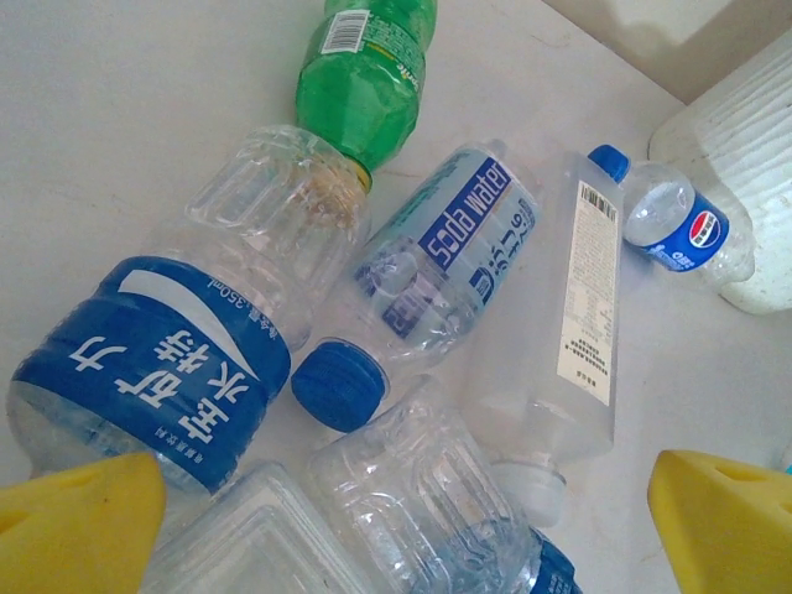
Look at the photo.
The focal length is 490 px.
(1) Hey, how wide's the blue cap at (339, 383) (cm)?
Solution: approx. 3.1 centimeters
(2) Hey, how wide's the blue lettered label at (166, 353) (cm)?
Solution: approx. 5.8 centimeters
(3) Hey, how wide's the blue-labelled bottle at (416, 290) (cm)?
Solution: approx. 5.4 centimeters
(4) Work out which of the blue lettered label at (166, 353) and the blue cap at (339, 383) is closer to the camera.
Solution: the blue lettered label
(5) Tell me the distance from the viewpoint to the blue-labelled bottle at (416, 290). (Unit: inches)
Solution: approx. 7.3 inches
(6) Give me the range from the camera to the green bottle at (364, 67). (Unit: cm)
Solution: approx. 21.2 centimeters
